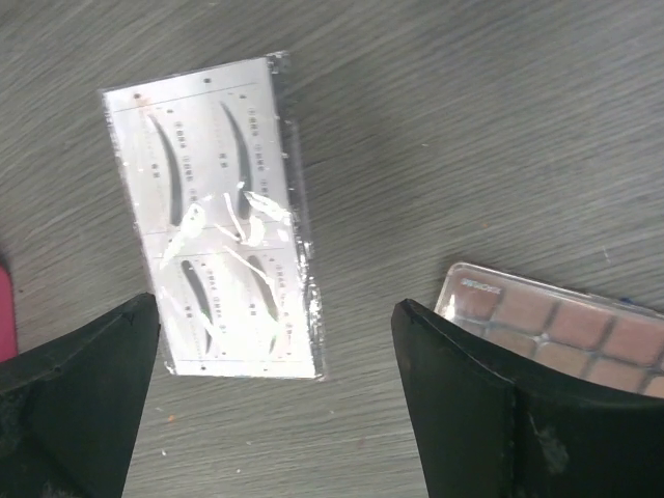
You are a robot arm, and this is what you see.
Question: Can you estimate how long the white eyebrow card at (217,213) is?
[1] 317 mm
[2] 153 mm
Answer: 2

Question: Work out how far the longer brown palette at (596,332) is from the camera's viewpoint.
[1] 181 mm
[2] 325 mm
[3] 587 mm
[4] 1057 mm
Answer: 1

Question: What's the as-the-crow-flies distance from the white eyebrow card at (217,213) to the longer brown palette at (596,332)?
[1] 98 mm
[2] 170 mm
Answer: 2

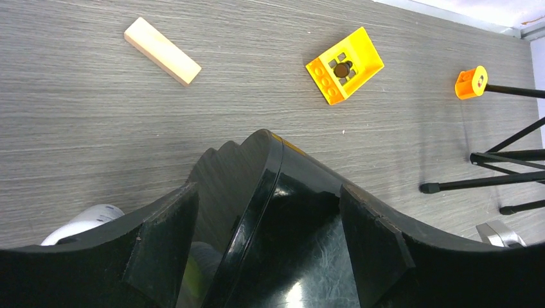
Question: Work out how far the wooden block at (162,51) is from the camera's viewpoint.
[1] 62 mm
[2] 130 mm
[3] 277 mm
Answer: 3

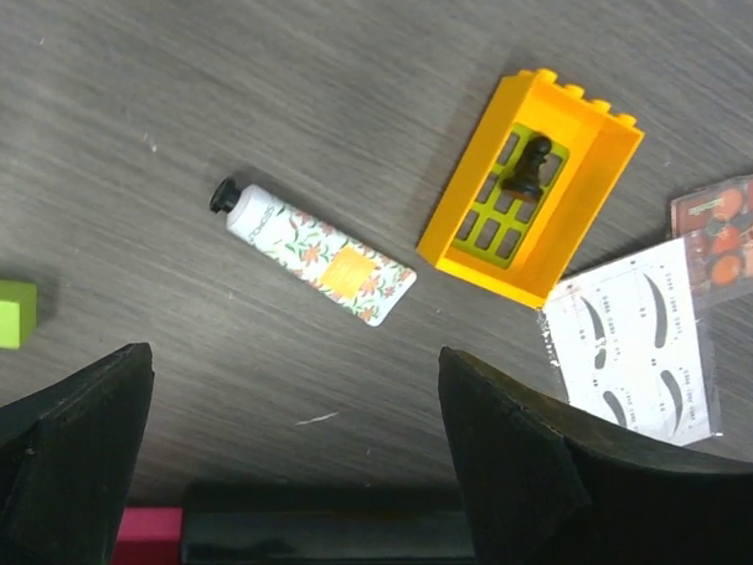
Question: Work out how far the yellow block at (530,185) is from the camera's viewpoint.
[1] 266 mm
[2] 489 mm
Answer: 1

